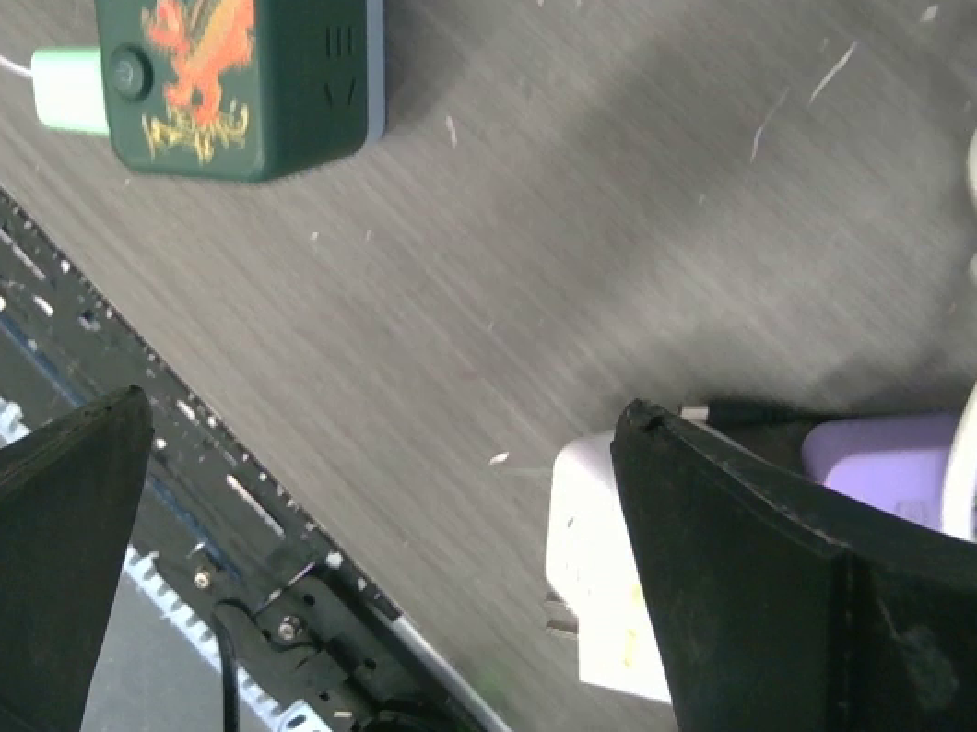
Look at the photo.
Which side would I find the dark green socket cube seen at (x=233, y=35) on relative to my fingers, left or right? Left
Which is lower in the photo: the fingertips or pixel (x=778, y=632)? Pixel (x=778, y=632)
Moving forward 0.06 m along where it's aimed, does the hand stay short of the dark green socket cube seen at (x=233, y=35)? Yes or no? Yes
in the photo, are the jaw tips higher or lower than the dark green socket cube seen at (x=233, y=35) Lower
